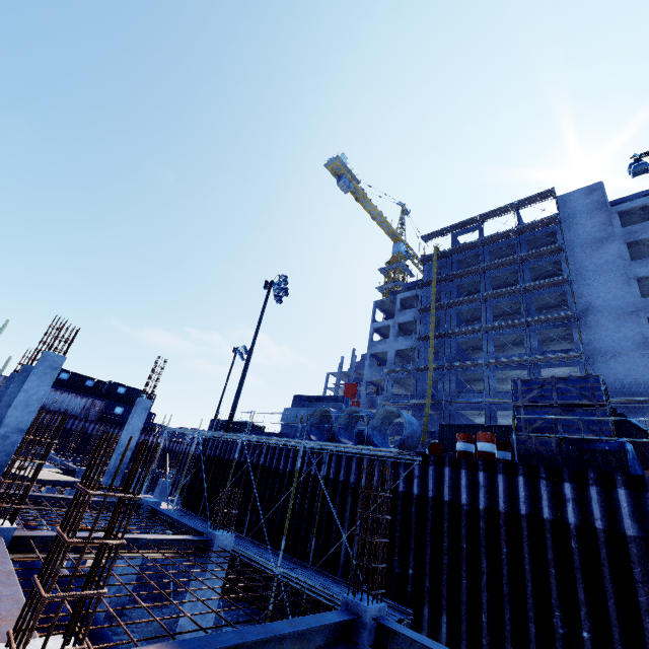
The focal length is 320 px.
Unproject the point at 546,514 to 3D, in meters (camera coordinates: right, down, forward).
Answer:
(5.46, 4.68, 7.99)

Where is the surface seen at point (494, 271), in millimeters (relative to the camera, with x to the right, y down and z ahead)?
(20136, -6311, 38469)

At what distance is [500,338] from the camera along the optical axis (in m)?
32.8

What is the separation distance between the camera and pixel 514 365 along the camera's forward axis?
3222 centimetres

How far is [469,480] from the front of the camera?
948cm

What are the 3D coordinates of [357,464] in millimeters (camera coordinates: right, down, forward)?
(1227, 5231, 12086)

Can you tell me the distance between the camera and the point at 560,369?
1232 inches

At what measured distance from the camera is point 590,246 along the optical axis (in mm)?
32625

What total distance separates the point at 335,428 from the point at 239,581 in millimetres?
7177

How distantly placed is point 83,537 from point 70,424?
35.0 m

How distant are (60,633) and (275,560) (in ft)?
29.4

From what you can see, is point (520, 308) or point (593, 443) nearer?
point (593, 443)

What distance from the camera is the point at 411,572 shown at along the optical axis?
9.35 metres

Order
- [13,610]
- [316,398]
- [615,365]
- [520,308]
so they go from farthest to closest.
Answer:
[520,308]
[615,365]
[316,398]
[13,610]

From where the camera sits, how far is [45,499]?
10.3 metres

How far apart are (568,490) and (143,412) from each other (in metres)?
18.0

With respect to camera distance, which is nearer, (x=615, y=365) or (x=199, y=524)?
(x=199, y=524)

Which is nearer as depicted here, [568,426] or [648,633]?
[648,633]

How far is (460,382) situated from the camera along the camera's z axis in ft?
124

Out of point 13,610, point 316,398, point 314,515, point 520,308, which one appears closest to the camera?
point 13,610

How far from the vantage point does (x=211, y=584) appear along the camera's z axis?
8.54 meters

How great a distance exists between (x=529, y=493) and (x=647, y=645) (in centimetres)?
296

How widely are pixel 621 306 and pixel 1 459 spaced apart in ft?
135
